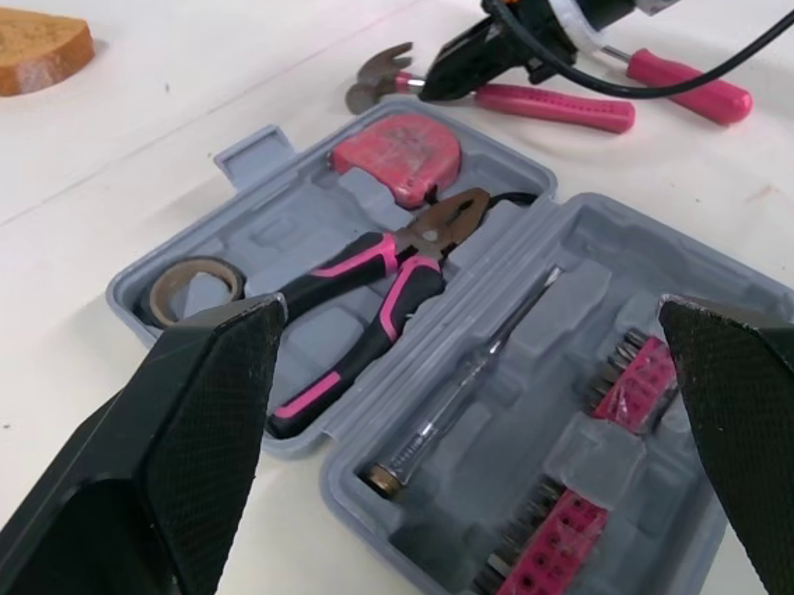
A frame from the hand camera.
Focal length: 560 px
If you stuck a marker halfway between the tape roll and the red tape measure, which side of the marker would the tape roll be on, left or right?
A) left B) right
A
From the middle of the image, which direction, left or right, should a sideways sweep go so that it reaches the border having never met the tape roll?
A) left B) right
B
Does the pink-handled screwdriver @ (x=721, y=101) appear somewhere other than right of the photo's centre?
A) no B) yes
A
Does the red tape measure sit sideways between the pink-handled screwdriver @ (x=721, y=101) and the image's left edge?
A) no B) yes
B
To bring the camera into contact with one of the thin screwdriver @ (x=465, y=384) or the pink-handled screwdriver @ (x=721, y=101), which needs more travel?
A) the thin screwdriver B) the pink-handled screwdriver
B
